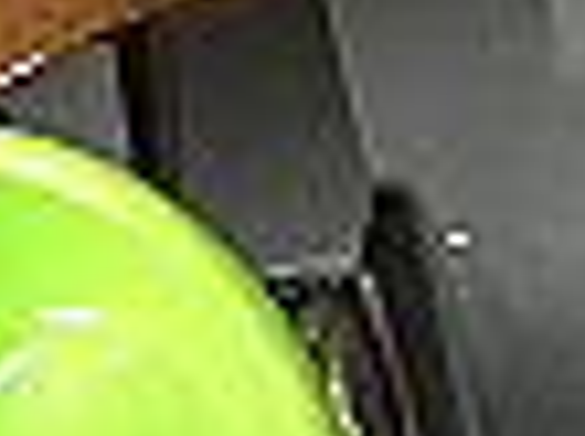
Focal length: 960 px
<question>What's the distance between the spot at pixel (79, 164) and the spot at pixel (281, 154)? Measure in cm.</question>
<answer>Approximately 54.0 cm.</answer>
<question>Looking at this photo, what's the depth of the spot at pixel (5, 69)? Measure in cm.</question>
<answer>Depth: 115.7 cm.</answer>
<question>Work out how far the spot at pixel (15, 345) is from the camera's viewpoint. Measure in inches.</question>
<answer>The camera is 6.7 in from the spot at pixel (15, 345).</answer>
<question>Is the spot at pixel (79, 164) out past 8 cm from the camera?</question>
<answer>yes</answer>
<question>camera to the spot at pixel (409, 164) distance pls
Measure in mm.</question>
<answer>607 mm from the camera.</answer>
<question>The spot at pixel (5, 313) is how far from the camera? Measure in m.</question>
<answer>Close to 0.166 m.</answer>
